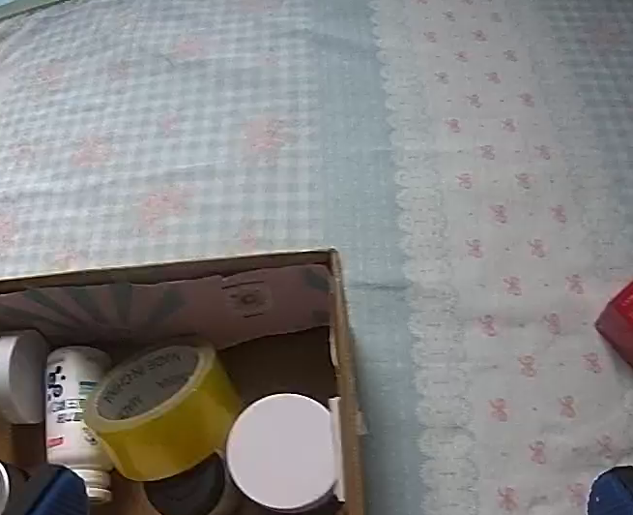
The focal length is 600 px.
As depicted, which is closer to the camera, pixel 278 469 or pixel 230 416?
pixel 278 469

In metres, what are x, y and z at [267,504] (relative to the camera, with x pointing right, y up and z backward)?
(-0.028, -0.137, -0.310)

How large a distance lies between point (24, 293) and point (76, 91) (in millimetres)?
309

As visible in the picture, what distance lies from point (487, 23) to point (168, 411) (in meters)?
0.474

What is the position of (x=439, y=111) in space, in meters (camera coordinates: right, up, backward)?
(0.106, 0.128, -0.501)

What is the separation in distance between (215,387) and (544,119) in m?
0.356

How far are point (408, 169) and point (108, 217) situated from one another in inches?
10.13

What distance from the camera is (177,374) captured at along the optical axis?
14.72 inches

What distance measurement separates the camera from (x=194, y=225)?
47.5cm

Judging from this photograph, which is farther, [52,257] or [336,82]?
[336,82]

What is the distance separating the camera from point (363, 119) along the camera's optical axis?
19.96 inches

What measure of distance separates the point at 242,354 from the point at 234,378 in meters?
0.018

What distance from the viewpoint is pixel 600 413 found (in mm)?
359

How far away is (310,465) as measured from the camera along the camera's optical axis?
0.319 metres

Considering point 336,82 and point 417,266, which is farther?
point 336,82

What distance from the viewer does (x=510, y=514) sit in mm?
338

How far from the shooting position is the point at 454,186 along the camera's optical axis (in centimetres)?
45.9

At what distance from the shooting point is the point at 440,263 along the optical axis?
1.405ft

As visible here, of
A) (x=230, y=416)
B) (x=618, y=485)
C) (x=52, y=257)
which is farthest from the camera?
(x=52, y=257)

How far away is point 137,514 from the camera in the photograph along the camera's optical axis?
0.364m

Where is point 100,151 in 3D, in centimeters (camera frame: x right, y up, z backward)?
(-20.6, 10.3, -53.6)

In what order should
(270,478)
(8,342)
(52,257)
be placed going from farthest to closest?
(52,257)
(8,342)
(270,478)

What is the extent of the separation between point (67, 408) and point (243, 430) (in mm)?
127
